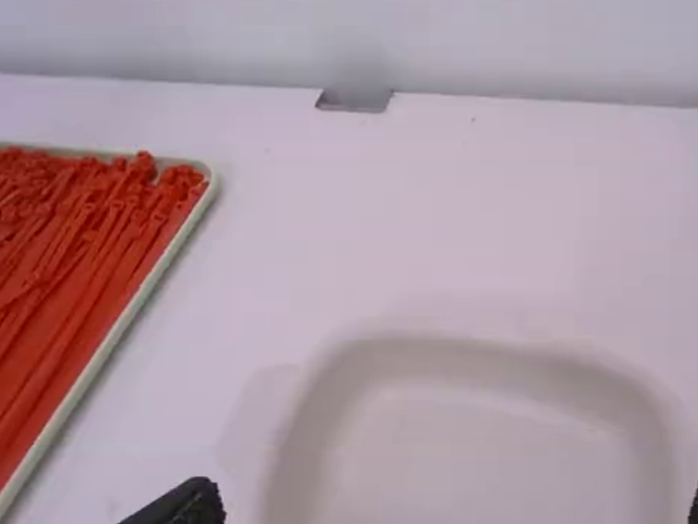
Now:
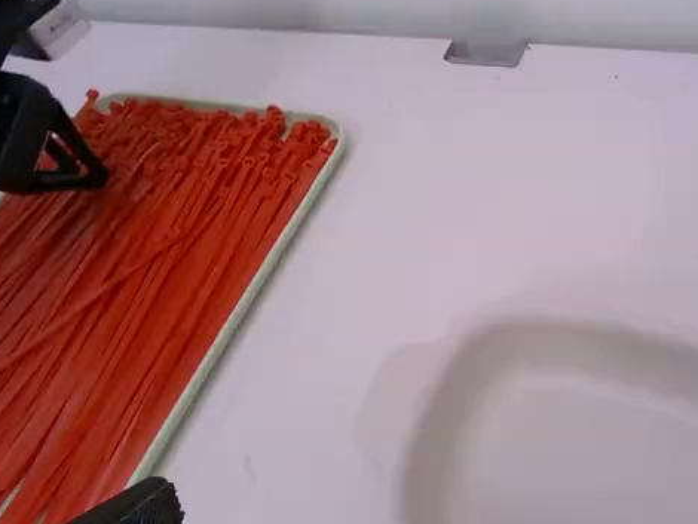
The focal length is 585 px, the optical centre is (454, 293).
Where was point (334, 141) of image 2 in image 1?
[206, 184]
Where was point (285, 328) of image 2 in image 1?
[154, 365]
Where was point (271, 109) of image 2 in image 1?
[141, 154]
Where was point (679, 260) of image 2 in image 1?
[529, 277]
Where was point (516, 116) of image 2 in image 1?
[382, 156]
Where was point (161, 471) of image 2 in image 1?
[13, 521]
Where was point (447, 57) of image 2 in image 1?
[318, 105]
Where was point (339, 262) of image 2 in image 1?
[210, 297]
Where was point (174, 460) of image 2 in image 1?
[29, 508]
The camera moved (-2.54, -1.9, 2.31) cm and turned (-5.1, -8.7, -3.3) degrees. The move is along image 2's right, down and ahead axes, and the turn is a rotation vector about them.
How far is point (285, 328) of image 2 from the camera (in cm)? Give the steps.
Same point in image 1: (154, 365)
Lens distortion: small
Corrected for the turn = (154, 365) rotated by (5.1, 8.7, 3.3) degrees = (258, 296)
Parallax in y = 296 - 328 = -32 px
Pixels from centre = 296 - 293 = 3 px
Depth = (focal length * move down - pixels from centre * move ahead) / parallax = (585 * (-1.9) - 3 * 2.31) / (-32) = (-1111.5 - 6.93) / (-32) = -1118.43 / (-32) = 35.0 cm
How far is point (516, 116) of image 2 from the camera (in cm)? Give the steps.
Same point in image 1: (382, 156)
Lens distortion: small
Corrected for the turn = (382, 156) rotated by (5.1, 8.7, 3.3) degrees = (480, 99)
Parallax in x = 480 - 516 = -36 px
Pixels from centre = 480 - 454 = 26 px
Depth = (focal length * move right - pixels from centre * move ahead) / parallax = (585 * (-2.54) - 26 * 2.31) / (-36) = (-1485.9 - 60.06) / (-36) = -1545.96 / (-36) = 42.9 cm
